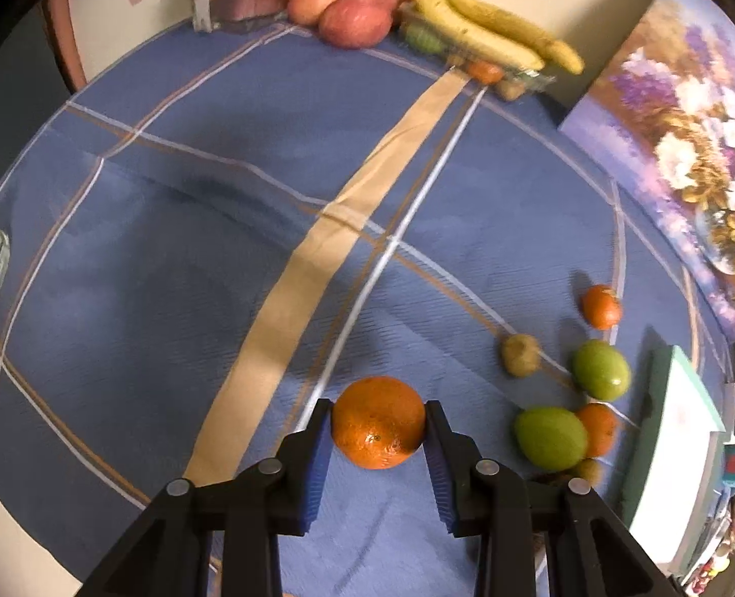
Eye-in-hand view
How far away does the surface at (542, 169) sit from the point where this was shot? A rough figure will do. 243 mm
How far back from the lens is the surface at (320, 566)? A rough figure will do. 114 mm
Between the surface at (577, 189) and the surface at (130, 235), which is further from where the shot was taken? the surface at (577, 189)
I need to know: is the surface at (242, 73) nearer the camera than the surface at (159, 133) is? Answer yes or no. no
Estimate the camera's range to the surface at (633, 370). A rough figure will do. 198 mm
